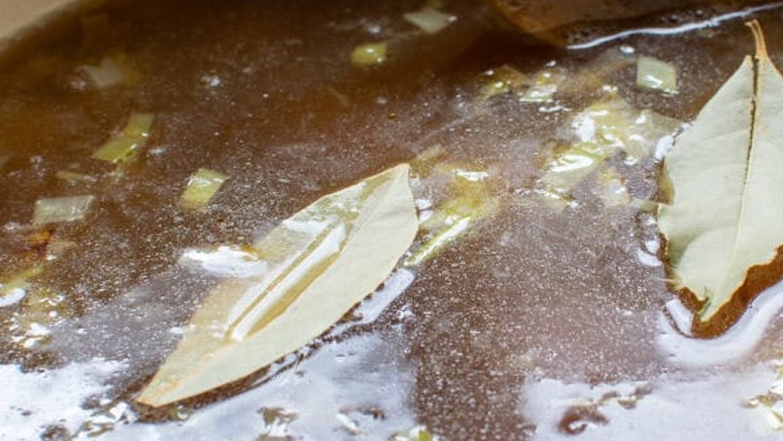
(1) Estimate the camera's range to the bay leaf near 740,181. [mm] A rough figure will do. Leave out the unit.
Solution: 452
